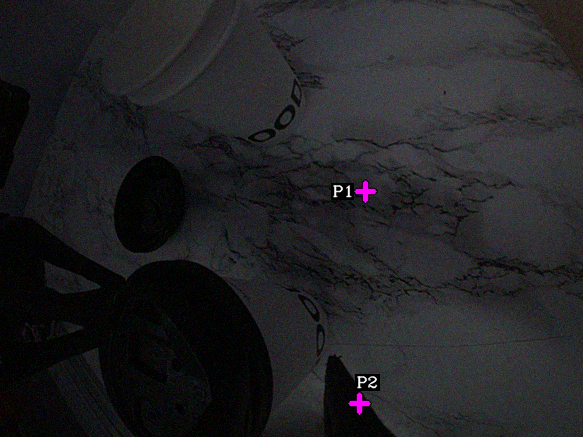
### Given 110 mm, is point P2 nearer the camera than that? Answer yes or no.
yes

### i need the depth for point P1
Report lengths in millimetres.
I'd say 198 mm.

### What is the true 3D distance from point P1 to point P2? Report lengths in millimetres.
Straight line: 149 mm.

